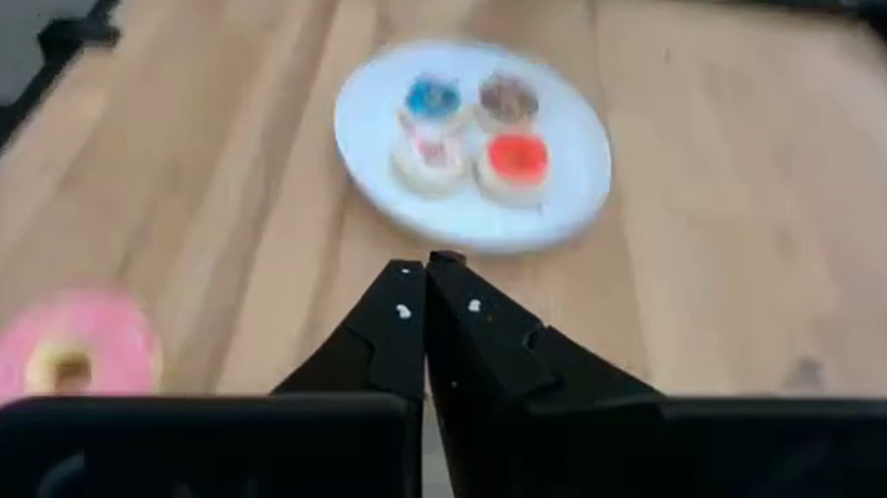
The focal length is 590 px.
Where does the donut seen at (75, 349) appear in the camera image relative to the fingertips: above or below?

below

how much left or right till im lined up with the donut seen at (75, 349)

left 14.9 cm

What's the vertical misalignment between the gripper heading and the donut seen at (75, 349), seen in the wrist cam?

down 12.3 cm

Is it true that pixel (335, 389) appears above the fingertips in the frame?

no

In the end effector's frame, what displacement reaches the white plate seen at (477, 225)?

right 6.1 cm, down 10.7 cm, forward 24.3 cm

